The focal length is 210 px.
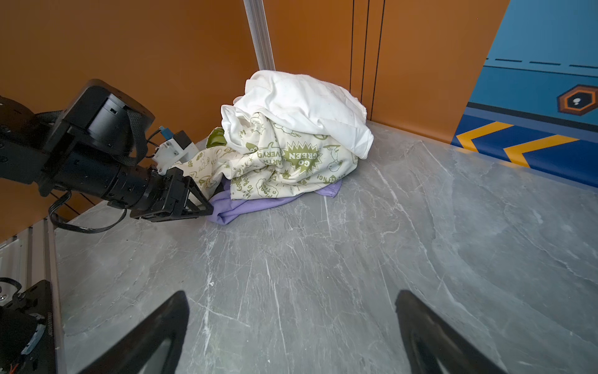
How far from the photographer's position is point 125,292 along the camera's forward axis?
0.346m

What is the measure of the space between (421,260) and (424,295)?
0.047 m

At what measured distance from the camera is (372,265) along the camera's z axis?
0.313 meters

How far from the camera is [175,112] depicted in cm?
62.4

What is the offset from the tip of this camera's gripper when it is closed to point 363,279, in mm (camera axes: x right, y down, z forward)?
(103, 82, 207)

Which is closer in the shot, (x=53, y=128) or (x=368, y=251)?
(x=53, y=128)

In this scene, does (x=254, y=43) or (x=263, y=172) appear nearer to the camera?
(x=263, y=172)

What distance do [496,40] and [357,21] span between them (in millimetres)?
268

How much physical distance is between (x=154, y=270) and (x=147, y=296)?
0.042 metres

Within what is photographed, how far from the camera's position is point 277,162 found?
0.350m

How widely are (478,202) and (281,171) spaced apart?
340 millimetres

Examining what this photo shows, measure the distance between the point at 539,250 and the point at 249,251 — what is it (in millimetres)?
422

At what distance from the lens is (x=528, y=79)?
0.352m

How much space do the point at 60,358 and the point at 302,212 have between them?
1.319 feet

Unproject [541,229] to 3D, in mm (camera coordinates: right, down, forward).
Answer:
(369, 68, 310)

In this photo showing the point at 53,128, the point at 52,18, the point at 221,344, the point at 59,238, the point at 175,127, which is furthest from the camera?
the point at 175,127

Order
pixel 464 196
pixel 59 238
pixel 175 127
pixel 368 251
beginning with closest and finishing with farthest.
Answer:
pixel 368 251, pixel 464 196, pixel 59 238, pixel 175 127

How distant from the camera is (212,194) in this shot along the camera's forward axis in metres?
0.439

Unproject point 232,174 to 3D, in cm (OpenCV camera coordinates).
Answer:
(-10.6, -1.1, 37.5)

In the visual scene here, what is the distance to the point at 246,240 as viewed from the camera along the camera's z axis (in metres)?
0.377

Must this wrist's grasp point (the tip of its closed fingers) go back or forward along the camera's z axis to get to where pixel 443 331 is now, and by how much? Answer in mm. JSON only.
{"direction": "back", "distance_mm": 27}

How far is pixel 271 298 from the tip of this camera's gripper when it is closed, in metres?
0.238

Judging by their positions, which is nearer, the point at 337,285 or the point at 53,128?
the point at 53,128

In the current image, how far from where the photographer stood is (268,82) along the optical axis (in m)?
0.395

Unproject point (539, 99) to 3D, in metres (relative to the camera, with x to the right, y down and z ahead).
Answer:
(0.421, -0.129, 0.356)

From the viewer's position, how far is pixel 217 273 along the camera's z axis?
343 millimetres

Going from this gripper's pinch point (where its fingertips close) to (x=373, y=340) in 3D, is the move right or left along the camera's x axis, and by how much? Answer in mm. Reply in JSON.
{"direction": "right", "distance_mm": 100}
